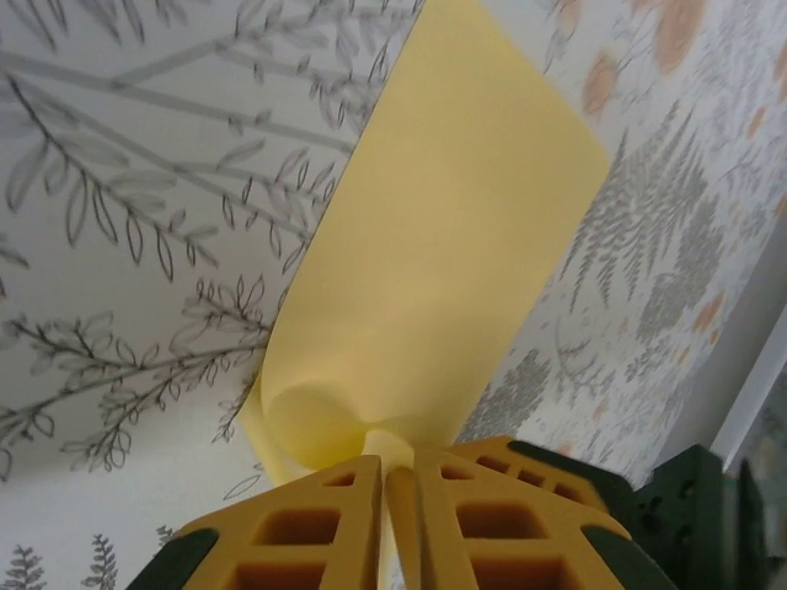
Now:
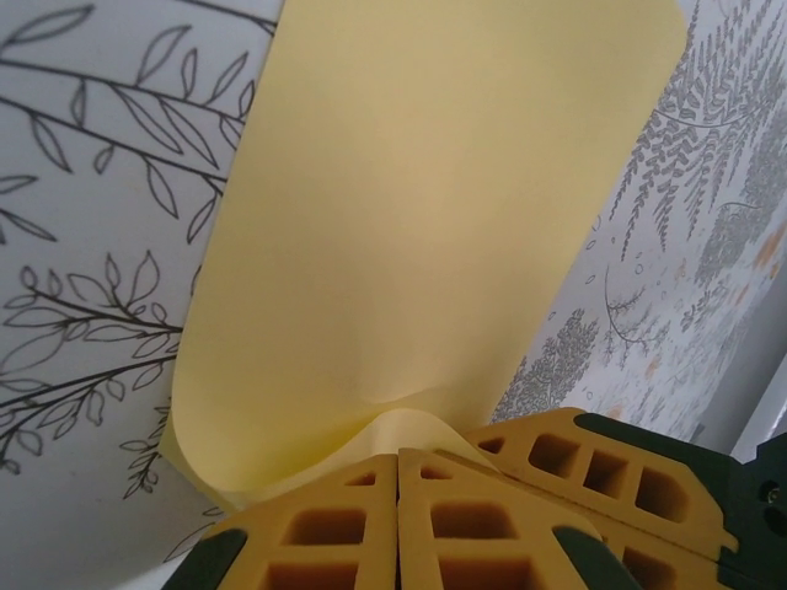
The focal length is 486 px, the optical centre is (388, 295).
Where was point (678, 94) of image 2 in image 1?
[613, 189]
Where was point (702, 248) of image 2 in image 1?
[642, 310]
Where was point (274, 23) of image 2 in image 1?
[353, 148]
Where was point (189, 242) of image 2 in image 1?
[283, 273]
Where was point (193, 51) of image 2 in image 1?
[307, 161]
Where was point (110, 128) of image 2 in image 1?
[257, 205]
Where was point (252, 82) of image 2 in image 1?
[333, 180]
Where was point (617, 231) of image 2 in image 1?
[566, 290]
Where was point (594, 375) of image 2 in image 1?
[547, 409]
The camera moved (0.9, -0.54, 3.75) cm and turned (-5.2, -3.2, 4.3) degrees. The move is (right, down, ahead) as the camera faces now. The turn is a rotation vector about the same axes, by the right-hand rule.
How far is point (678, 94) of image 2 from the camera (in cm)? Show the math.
Same point in image 1: (613, 189)
Lens distortion: small
Without the rotation = (613, 189) rotated by (5.2, 3.2, -4.3) degrees = (643, 119)
Shift in x = 643 - 678 = -35 px
Pixels from centre = 643 - 388 = 255 px
Depth = (focal length × move right - pixels from centre × move ahead) / shift = (486 × 0.9 - 255 × 3.75) / (-35) = (437.4 - 956.25) / (-35) = -518.85 / (-35) = 14.8 cm
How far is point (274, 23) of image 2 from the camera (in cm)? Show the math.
Same point in image 1: (353, 148)
Lens distortion: small
Without the rotation = (353, 148) rotated by (5.2, 3.2, -4.3) degrees = (367, 101)
Shift in x = 367 - 274 = 93 px
Pixels from centre = 367 - 388 = -21 px
Depth = (focal length × move right - pixels from centre × move ahead) / shift = (486 × 0.9 - (-21) × 3.75) / 93 = (437.4 - (-78.75)) / 93 = 516.15 / 93 = 5.5 cm
